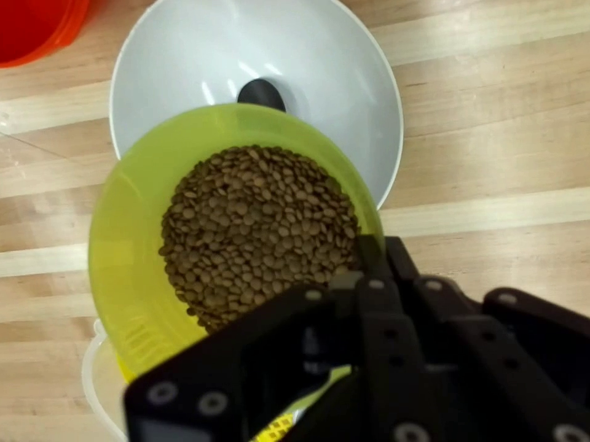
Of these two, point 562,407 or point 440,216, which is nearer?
point 562,407

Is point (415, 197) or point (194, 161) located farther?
point (415, 197)

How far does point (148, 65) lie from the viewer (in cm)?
27.2

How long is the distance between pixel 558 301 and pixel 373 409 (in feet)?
1.150

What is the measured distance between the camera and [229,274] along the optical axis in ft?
0.678

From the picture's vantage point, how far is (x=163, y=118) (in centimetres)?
30.2

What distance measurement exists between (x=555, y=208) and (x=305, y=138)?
0.238 meters

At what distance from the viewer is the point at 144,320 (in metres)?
0.199

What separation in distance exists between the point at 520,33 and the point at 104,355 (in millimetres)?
409

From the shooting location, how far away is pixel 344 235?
0.196 m

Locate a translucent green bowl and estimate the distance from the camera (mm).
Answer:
(125, 245), 199 mm

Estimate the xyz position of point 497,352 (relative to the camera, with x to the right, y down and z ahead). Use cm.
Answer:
(4.1, 2.7, 9.2)

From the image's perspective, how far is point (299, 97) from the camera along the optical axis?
1.037ft

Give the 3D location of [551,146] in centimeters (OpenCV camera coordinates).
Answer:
(18.0, -5.2, 31.3)

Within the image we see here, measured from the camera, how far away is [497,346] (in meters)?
0.094

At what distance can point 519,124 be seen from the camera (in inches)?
12.22

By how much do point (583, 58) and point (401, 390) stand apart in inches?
11.82

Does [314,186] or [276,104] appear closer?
[314,186]

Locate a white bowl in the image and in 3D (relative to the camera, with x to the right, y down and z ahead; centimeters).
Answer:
[306,37], at (0.8, -11.6, 28.3)
